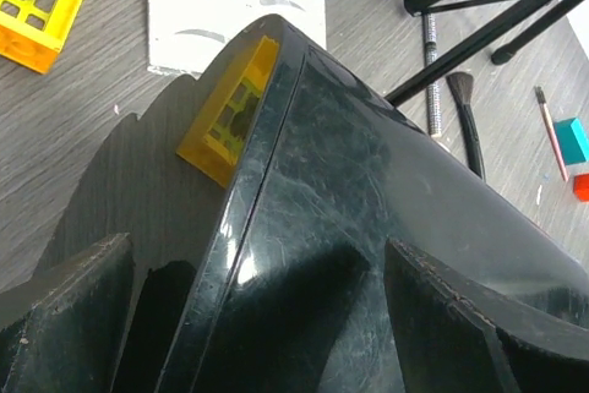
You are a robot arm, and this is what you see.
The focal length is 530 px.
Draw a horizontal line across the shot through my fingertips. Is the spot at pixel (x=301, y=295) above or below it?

The spot at pixel (x=301, y=295) appears below the fingertips in the shot.

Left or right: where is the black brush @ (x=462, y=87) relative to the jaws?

The black brush @ (x=462, y=87)? right.

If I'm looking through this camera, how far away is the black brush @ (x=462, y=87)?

About 528 millimetres from the camera.

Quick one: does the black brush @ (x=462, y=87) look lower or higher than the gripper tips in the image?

The black brush @ (x=462, y=87) is higher in the image.

